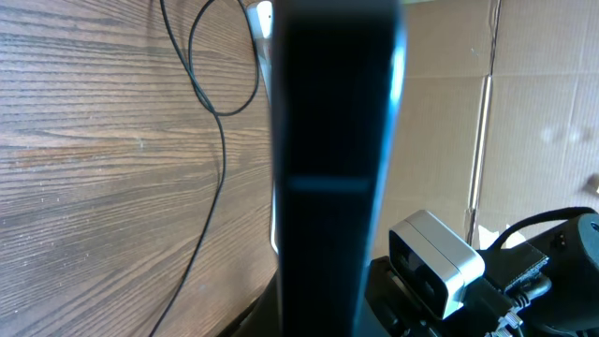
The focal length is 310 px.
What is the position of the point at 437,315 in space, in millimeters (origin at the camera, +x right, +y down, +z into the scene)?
(78, 83, 172)

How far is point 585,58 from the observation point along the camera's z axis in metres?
0.76

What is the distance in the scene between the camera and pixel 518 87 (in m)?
0.81

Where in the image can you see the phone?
(333, 140)

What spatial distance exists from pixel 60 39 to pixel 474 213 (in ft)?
3.23

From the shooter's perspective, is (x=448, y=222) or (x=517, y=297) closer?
(x=517, y=297)

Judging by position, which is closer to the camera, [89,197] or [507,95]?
[89,197]

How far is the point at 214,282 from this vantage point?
52.3cm

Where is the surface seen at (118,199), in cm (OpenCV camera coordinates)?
(-21.2, 3.6, 35.2)

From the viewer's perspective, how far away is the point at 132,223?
0.37 meters

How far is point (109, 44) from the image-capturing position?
0.33m

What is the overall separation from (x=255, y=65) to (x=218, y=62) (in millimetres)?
110

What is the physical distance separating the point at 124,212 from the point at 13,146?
12.8 centimetres

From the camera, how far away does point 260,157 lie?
24.58 inches

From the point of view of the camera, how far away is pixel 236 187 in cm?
55.9

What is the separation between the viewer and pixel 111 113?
33.7cm

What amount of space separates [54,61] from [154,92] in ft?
0.37

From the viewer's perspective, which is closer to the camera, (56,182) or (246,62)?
(56,182)
